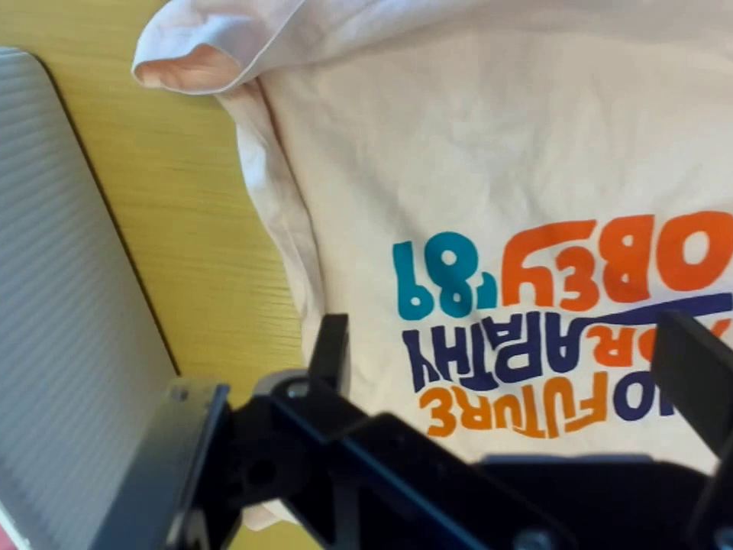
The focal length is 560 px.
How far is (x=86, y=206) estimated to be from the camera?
32.3cm

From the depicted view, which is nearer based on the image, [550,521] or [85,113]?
[550,521]

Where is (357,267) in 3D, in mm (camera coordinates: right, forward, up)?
(-5, 342, 4)

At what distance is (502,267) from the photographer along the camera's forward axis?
0.33 m

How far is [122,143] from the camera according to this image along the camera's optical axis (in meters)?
0.32

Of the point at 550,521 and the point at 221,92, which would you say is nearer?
the point at 550,521

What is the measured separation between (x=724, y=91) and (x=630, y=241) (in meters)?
0.09

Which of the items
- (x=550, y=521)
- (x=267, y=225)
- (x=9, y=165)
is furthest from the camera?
(x=267, y=225)

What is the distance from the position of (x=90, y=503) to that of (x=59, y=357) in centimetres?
7.5

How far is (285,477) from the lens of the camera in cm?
11.7

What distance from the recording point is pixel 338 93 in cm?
29.4

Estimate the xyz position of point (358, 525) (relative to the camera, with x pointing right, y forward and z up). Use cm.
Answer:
(-0.1, 10.0, -4.5)

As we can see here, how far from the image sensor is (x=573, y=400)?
0.37 meters

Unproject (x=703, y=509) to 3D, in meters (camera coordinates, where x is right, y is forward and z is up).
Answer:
(0.045, 0.072, -0.031)

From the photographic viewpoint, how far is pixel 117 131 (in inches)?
12.65

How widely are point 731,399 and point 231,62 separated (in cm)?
25.5

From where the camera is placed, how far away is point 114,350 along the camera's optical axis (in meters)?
0.33

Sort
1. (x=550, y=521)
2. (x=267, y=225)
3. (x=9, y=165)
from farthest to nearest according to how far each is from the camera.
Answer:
(x=267, y=225) > (x=9, y=165) > (x=550, y=521)

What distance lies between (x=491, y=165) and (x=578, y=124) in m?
0.05

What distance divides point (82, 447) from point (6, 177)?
0.13 meters

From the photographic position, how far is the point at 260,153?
1.010 feet

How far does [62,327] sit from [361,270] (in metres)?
0.16
